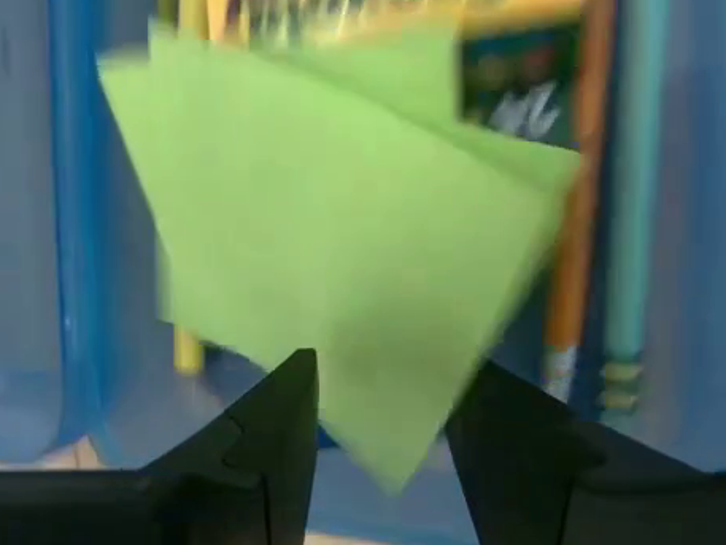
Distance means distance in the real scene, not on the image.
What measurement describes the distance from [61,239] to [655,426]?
17.5cm

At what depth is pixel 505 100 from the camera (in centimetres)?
10.3

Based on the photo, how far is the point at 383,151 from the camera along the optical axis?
0.089 m

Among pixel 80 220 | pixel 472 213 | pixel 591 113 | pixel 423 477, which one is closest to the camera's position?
pixel 472 213

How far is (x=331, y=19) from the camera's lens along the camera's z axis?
0.095 m

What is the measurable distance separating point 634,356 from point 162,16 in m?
0.150

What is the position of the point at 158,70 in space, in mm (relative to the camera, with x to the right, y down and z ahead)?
(-41, -40, 100)

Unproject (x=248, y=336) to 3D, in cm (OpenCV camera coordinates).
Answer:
(-2.6, 1.5, 11.7)

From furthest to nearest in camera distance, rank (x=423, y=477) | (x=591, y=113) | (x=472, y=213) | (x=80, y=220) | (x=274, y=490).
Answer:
(x=80, y=220) > (x=423, y=477) > (x=591, y=113) > (x=472, y=213) > (x=274, y=490)

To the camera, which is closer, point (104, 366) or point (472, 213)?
point (472, 213)

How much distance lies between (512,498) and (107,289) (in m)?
0.137

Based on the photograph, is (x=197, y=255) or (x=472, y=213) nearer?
(x=472, y=213)

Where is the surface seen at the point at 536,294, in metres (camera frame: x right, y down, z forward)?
(0.040, 0.005, 0.121)

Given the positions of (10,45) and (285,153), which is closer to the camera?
(285,153)

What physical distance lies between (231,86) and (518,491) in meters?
0.084

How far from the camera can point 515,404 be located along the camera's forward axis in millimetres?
78

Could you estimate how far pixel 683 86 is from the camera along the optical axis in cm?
11.3

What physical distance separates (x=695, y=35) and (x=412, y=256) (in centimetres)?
7.9

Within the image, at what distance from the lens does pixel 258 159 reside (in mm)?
99

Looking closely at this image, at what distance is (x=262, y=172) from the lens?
0.099m

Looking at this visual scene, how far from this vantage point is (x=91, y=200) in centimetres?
15.9

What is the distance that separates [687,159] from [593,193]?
1.9 centimetres

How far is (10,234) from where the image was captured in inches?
6.68
